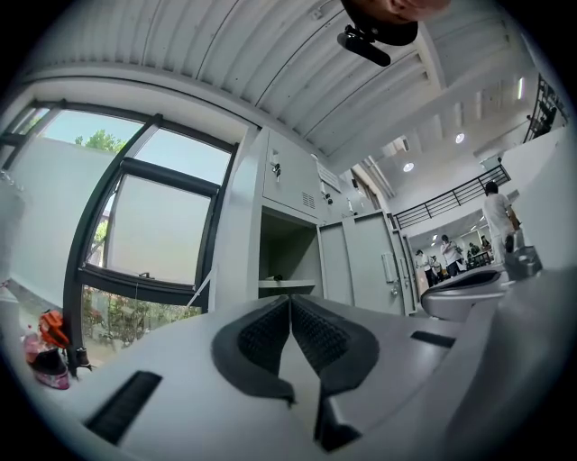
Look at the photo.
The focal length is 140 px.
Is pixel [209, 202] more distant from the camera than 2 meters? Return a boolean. False
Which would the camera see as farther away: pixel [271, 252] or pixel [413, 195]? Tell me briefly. Between pixel [271, 252] and pixel [413, 195], the one lying at greater depth is pixel [413, 195].
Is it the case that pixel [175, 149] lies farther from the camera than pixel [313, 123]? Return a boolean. False
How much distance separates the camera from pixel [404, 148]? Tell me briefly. Looking through the camera, pixel [404, 148] is about 3.61 meters away.
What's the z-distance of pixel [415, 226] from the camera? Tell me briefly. Pixel [415, 226] appears at a camera distance of 4.51 meters.
